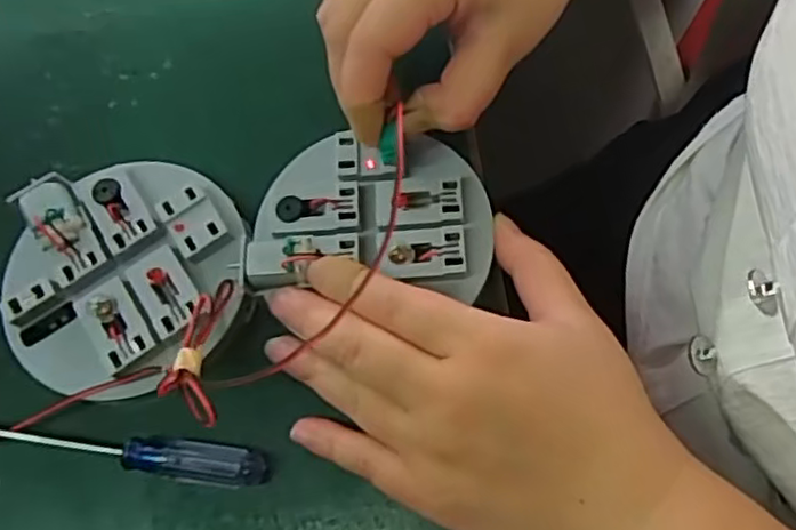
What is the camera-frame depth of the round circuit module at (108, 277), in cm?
32.3
